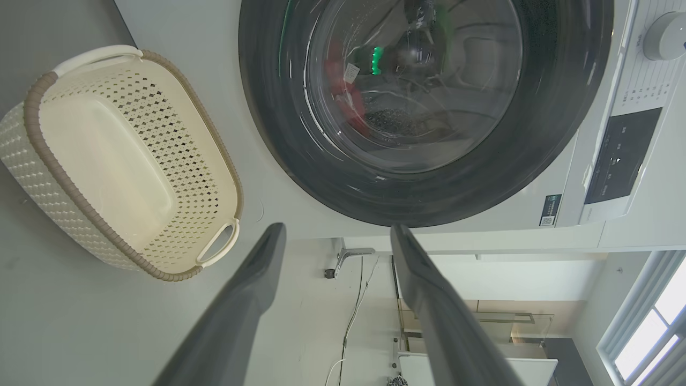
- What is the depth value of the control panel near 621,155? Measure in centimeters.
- About 33.0 cm
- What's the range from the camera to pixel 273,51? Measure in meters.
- About 0.370 m
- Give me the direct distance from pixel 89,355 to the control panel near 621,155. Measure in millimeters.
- About 778 mm
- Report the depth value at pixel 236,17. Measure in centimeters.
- About 36.3 cm
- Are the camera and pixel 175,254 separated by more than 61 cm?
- No
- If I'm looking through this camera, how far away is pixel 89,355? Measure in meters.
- About 0.349 m
